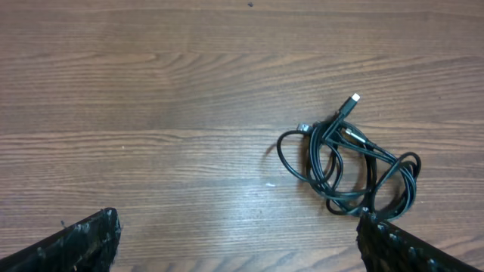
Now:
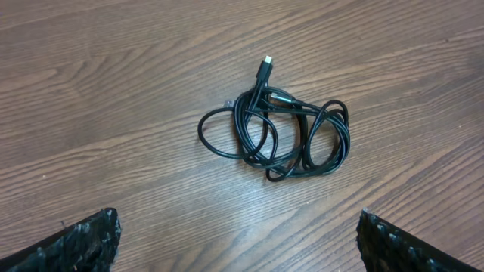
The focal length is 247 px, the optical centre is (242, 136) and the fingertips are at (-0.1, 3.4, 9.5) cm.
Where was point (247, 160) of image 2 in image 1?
[315, 186]
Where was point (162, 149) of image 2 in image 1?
[232, 152]
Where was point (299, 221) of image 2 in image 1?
[347, 259]
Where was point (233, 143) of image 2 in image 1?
[298, 166]
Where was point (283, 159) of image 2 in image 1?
[349, 196]
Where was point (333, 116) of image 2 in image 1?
[405, 168]
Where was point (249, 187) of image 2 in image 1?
[305, 212]
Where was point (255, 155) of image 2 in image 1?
[322, 183]
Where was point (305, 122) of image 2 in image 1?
[375, 165]
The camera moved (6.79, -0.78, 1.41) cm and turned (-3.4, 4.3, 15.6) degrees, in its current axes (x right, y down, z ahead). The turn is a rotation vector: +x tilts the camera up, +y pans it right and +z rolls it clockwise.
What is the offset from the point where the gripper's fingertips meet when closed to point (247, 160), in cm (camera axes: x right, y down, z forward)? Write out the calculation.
Match in image 1: (315, 186)
Lens distortion: small
Corrected for the turn = (315, 186) rotated by (3.4, -4.3, -15.6) degrees = (303, 152)
Parallax in x = 303 - 247 = 56 px
Pixels from centre = 303 - 242 = 61 px
Depth = (focal length × move right - pixels from centre × move ahead) / parallax = (247 × 6.79 - 61 × 1.41) / 56 = (1677.13 - 86.01) / 56 = 1591.12 / 56 = 28.4 cm
Right of the camera = (x - centre x) × depth / focal length = (247 - 242) × 28.4 / 247 = 0.6 cm
Down from the camera = (y - centre y) × depth / focal length = (160 - 136) × 28.4 / 247 = 2.8 cm
From the fingertips = (right, down, depth) - fingertips = (0.6, 2.8, 28.4) - (-0.1, 3.4, 9.5) = (0.7, -0.6, 18.9) cm
If I closed now, would that point be between the fingertips? no
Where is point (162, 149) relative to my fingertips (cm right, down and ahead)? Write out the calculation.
Match in image 1: (232, 152)
Lens distortion: small
Corrected for the turn = (232, 152) rotated by (3.4, -4.3, -15.6) degrees = (216, 142)
Parallax in x = 216 - 162 = 54 px
Pixels from centre = 216 - 242 = -26 px
Depth = (focal length × move right - pixels from centre × move ahead) / parallax = (247 × 6.79 - (-26) × 1.41) / 54 = (1677.13 - (-36.66)) / 54 = 1713.79 / 54 = 31.7 cm
Right of the camera ≈ -10.4 cm
Down from the camera ≈ 1.7 cm
From the fingertips = (right, down, depth) - fingertips = (-10.4, 1.7, 31.7) - (-0.1, 3.4, 9.5) = (-10.3, -1.7, 22.2) cm
If I closed now, would that point be between the fingertips? no
